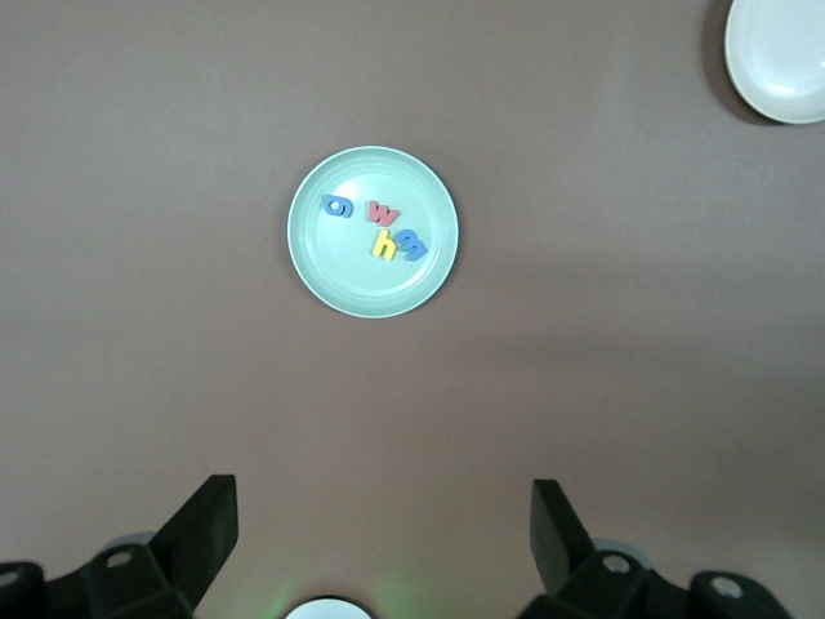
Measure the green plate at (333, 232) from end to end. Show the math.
Physical size ~ 20.0 cm
Opposite edges: (373, 146), (373, 317)
Size in the image = 317 - 146 = 171 px
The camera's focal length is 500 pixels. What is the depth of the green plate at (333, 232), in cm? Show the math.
Distance = focal length * physical size / size in the image = 500 * 20.0 / 171 = 58.5 cm
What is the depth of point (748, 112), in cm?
59.7
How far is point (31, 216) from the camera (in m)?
0.589
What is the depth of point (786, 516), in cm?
72.3
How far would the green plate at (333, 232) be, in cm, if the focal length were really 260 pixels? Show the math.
Distance = focal length * physical size / size in the image = 260 * 20.0 / 171 = 30.4 cm
